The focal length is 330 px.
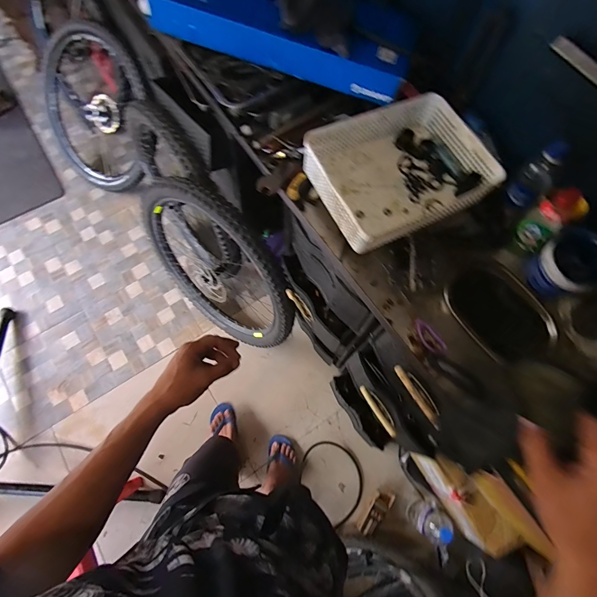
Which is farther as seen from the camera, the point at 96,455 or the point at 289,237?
the point at 289,237

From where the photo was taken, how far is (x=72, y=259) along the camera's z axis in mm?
1566

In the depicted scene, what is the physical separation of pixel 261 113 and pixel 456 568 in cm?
147.9

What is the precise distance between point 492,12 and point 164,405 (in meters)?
0.828

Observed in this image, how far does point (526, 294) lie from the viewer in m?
0.618

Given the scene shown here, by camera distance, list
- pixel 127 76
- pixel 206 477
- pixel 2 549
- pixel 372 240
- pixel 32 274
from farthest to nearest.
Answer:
pixel 32 274
pixel 127 76
pixel 206 477
pixel 372 240
pixel 2 549

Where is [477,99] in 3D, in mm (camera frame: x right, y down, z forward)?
(355, -394, 662)

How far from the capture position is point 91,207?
1.662m

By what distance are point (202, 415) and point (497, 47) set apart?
1398 millimetres

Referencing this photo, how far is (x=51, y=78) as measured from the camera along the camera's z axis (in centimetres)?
152.3

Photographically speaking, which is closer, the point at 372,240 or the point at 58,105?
the point at 372,240

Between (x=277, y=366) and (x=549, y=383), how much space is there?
1161 mm

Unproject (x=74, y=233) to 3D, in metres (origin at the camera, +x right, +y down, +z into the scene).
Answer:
(-1.088, -0.315, 1.625)

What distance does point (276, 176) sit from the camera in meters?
0.713

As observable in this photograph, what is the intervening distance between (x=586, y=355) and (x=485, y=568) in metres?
0.746

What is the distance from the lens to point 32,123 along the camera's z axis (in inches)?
70.06

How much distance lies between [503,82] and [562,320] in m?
0.460

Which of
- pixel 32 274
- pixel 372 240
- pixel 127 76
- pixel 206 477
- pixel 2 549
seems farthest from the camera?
pixel 32 274

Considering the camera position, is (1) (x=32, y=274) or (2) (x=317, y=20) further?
(1) (x=32, y=274)

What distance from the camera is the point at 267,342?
127.0 centimetres

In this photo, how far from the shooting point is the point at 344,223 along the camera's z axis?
24.62 inches

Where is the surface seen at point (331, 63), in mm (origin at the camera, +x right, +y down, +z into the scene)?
(64, -456, 650)

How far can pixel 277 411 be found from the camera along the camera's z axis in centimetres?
137.0
